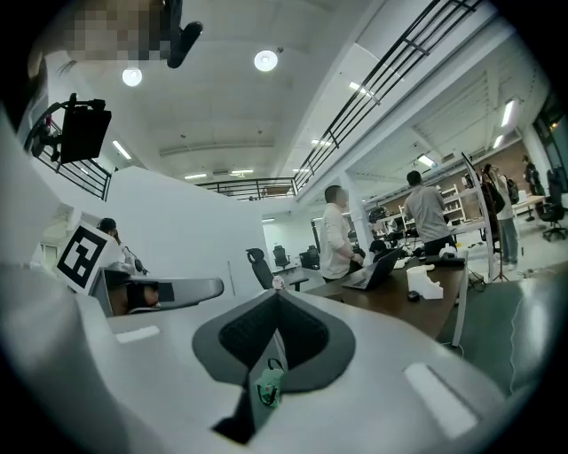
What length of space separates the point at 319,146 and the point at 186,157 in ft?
18.690

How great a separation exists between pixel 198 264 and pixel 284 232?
3.625m

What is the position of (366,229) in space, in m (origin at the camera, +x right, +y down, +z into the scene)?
(1.609, 0.094, 2.335)

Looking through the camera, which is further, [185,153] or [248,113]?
[185,153]

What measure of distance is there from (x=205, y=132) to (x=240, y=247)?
489.9 cm

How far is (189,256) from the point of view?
208.5 centimetres

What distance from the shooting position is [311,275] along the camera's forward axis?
14.320 ft

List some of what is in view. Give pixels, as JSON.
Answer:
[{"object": "table", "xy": [400, 300]}]

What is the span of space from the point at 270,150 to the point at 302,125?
2.540 m

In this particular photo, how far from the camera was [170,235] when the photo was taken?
1.910 metres

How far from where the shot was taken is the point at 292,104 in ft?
11.880

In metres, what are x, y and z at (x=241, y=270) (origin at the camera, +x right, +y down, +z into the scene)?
(-0.815, 0.936, 2.548)

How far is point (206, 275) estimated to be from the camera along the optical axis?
87.00 inches

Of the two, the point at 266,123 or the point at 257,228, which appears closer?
the point at 257,228

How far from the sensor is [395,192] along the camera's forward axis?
199.3 cm

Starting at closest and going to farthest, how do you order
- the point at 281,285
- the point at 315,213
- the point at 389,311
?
the point at 389,311 < the point at 281,285 < the point at 315,213

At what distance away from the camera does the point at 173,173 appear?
18.206 ft

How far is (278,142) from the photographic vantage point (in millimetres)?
5351
